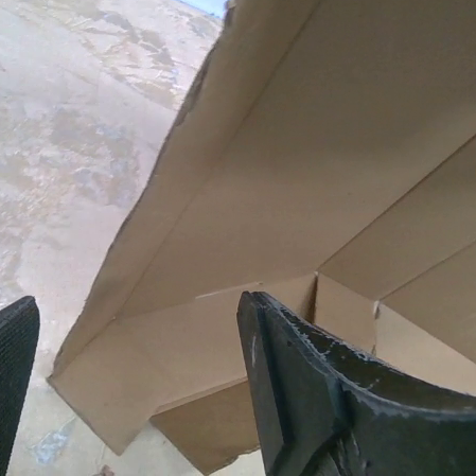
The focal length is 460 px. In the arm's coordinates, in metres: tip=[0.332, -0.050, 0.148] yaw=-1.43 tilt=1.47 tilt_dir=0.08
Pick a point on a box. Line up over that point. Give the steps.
Box: at (380, 187)
Going straight down, the gripper lands at: (37, 397)
Error right in the picture ≈ 0.155 m
Error up in the picture ≈ 0.110 m
Picture right, in the arm's axes = (cos(yaw), sin(yaw)) = (cos(-1.43), sin(-1.43)) = (0.140, -0.990)
Picture up, in the arm's axes = (-sin(yaw), cos(yaw)) = (0.990, 0.140)
Move = error right × picture right + error up × picture up = 0.155 × (0.140, -0.990) + 0.110 × (0.990, 0.140) = (0.131, -0.138) m
Target = tip + move = (0.332, -0.050) + (0.131, -0.138) = (0.463, -0.188) m
Distance to move = √(0.131² + (-0.138)²) = 0.190 m
Already lined up (within 0.02 m)? 0.190 ≥ 0.02, so no
